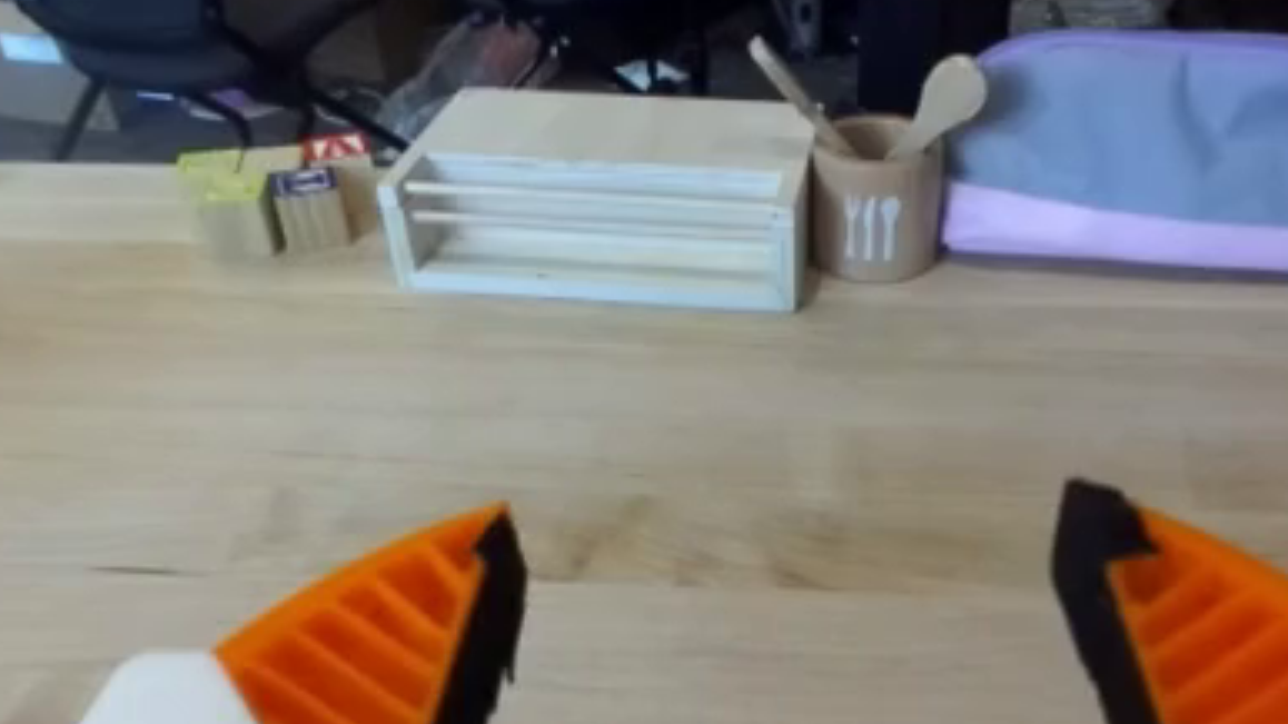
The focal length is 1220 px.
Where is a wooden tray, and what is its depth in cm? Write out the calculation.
Location: (592, 195)
Edge pixels: (382, 186), (808, 210)
Size in the image = sqrt((808 - 382)^2 + (210 - 186)^2) = 427 px
Actual size ≈ 19.0 cm
Distance from the camera = focal length * actual size / size in the image = 1220 * 19.0 / 427 = 54.3 cm
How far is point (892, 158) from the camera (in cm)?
55.0
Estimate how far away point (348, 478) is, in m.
0.460
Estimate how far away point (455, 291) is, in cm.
56.4
